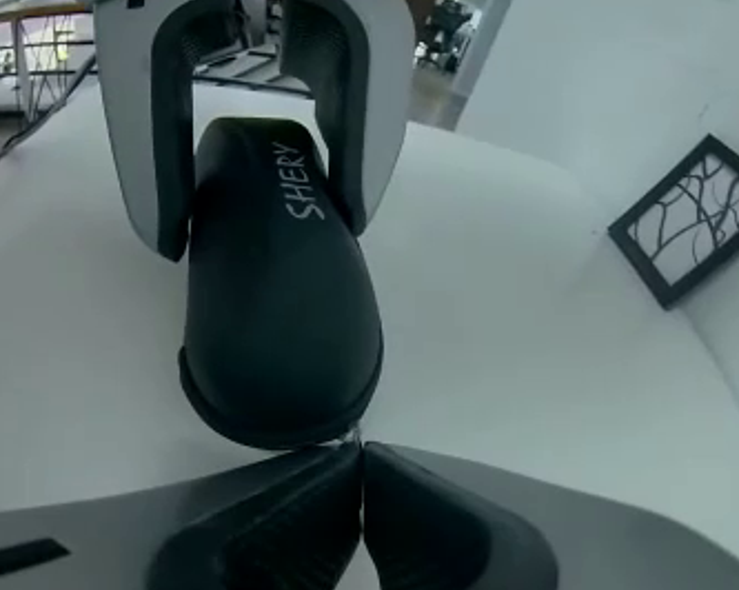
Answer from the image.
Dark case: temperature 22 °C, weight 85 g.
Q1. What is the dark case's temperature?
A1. 22 °C

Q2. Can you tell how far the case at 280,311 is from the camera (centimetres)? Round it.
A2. approximately 9 cm

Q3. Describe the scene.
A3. A dark, rounded case with light lettering is held by a gripper above a white surface, with another pair of gripper fingers at the bottom edge. A black-framed picture or panel with a branch-like pattern is on the right. Part of a room with railings and furniture shows in the background.

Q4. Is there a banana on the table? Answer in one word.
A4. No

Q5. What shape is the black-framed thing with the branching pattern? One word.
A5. Rectangle

